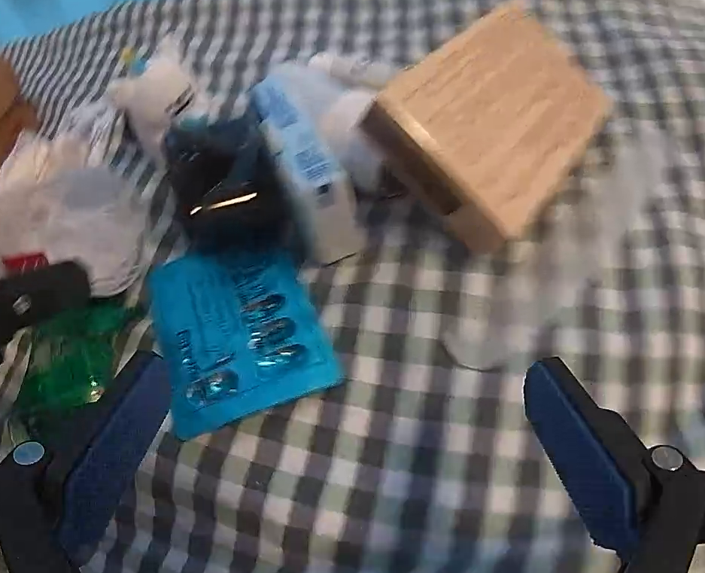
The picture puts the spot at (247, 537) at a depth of 14.7 centimeters.
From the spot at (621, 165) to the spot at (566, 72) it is 5.1 centimeters.
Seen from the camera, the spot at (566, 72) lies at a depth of 17.7 centimeters.
